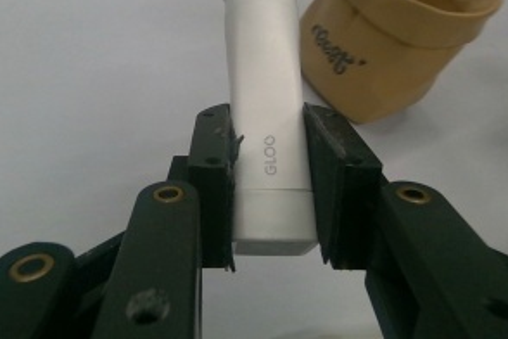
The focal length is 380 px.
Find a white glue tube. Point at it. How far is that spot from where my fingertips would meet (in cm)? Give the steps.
Where the fingertips would meet: at (261, 138), depth: about 11.2 cm
White glue tube: at (275, 230), depth: about 8.0 cm
Forward = object depth - fingertip depth = 8.0 - 11.2 = -3.2 cm
Right of the fingertips: about 0.0 cm
Down from the fingertips: about 1.9 cm
Distance = sqrt(forward^2 + right^2 + down^2) = sqrt((-3.2)^2 + 0.0^2 + 1.9^2) = 3.7 cm
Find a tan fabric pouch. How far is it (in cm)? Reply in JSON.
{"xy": [382, 40], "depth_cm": 17.5}
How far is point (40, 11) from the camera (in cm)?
22.7
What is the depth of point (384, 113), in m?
0.204
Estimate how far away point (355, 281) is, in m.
0.157
